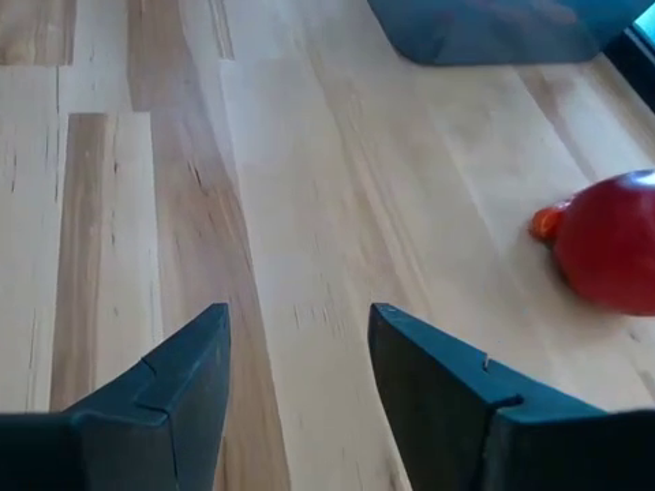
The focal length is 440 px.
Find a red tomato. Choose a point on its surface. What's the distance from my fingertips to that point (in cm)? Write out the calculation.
Where the fingertips would meet: at (308, 323), depth ≈ 10.9 cm
Red tomato: at (622, 251), depth ≈ 19.8 cm
Forward = object depth - fingertip depth = 19.8 - 10.9 = 8.9 cm
Right of the fingertips ≈ 15.1 cm
Down from the fingertips ≈ -1.7 cm
Distance = sqrt(forward^2 + right^2 + down^2) = sqrt(8.9^2 + 15.1^2 + (-1.7)^2) = 17.6 cm
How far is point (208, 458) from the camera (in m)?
0.080
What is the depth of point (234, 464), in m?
0.167
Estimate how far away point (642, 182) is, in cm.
20.5
